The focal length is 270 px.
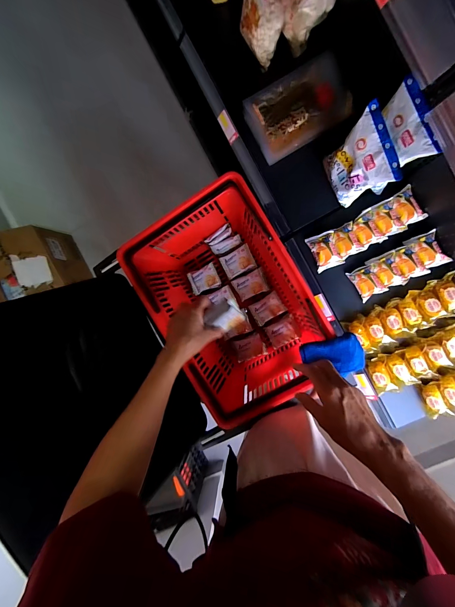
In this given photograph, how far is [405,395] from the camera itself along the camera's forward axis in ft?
2.874

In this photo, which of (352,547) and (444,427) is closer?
(352,547)

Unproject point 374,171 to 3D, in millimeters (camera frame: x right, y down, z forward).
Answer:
(348, -311, 634)

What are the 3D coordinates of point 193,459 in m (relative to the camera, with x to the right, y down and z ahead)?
(-0.167, 0.756, 1.299)

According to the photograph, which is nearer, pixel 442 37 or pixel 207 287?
pixel 442 37

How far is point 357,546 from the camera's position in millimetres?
278

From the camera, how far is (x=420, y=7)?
0.788 ft

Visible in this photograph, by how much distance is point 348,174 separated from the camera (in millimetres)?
700

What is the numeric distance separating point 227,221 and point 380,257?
468mm

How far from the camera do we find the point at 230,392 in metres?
0.674

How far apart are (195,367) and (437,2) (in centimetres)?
62.6

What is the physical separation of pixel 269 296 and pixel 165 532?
42.18 inches

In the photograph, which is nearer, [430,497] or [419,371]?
[430,497]

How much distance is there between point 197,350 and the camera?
488mm

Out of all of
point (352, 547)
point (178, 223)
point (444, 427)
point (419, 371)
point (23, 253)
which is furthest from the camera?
point (444, 427)

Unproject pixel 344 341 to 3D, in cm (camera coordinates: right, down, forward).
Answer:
(24.4, 8.0, 55.8)

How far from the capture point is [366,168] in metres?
0.640

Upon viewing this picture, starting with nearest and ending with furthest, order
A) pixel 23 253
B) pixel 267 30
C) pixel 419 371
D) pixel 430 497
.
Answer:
pixel 430 497 → pixel 267 30 → pixel 419 371 → pixel 23 253

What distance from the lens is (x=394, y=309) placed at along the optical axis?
2.636 ft

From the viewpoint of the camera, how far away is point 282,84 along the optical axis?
0.724 metres

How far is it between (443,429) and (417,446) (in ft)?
0.533

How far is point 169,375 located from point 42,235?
1.119 meters

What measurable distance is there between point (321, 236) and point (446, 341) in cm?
48.0
